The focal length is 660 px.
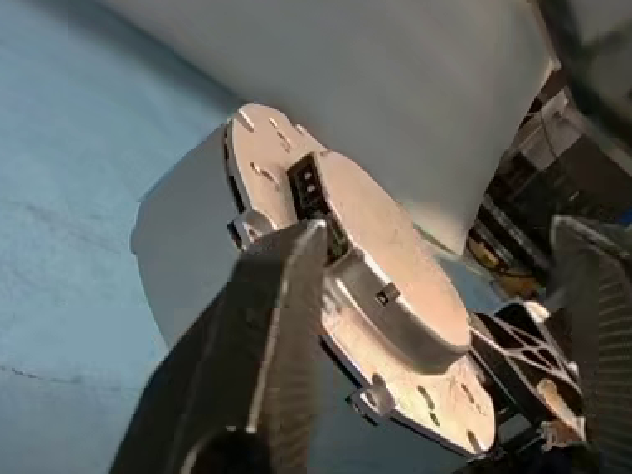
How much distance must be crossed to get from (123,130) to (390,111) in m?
0.501

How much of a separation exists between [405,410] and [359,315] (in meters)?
0.019

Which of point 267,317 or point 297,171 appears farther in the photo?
point 297,171

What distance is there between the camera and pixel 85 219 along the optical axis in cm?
30.7

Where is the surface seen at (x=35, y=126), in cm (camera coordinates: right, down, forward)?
(-13.6, -5.4, 33.0)

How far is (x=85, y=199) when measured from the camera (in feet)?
1.053

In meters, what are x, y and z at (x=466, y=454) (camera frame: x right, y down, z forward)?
(0.028, 0.040, 0.122)

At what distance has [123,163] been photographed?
38.8cm

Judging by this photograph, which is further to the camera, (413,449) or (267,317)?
(413,449)

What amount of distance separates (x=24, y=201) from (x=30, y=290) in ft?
0.169

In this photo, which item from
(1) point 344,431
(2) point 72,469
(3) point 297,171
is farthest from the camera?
(2) point 72,469

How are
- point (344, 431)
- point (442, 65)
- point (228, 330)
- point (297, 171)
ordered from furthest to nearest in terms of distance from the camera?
point (442, 65), point (297, 171), point (344, 431), point (228, 330)

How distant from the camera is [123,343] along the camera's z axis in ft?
0.872

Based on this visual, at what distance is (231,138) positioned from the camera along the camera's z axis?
13.5 cm

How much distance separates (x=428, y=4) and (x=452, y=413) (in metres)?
0.726

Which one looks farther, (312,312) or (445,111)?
(445,111)

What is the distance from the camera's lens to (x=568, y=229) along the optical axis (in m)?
0.107

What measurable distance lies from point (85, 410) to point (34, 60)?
24.3 centimetres

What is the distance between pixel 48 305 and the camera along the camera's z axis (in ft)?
0.804

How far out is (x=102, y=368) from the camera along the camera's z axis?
24.5 cm

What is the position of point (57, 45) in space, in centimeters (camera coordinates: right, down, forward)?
(-16.7, -12.5, 43.2)

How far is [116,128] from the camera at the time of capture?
41.8cm

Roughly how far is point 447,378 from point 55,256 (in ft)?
0.613
